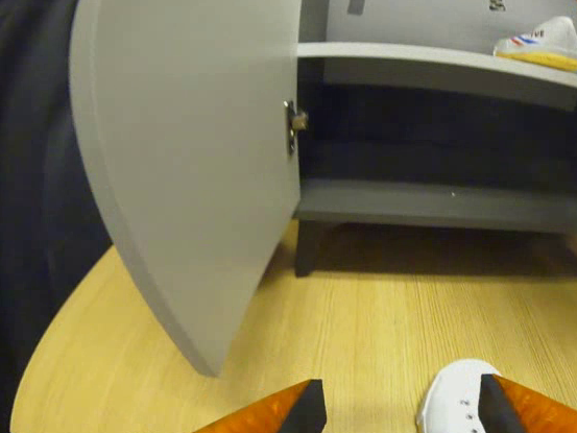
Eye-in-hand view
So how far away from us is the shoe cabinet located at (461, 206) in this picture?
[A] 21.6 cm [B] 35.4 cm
B
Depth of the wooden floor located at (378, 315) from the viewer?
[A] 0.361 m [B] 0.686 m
A
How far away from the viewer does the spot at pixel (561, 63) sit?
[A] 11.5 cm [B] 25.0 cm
B
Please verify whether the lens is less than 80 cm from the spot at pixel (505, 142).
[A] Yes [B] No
A
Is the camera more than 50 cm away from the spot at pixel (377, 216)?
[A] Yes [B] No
B
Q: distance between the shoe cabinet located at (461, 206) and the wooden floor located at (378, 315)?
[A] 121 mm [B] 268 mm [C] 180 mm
C
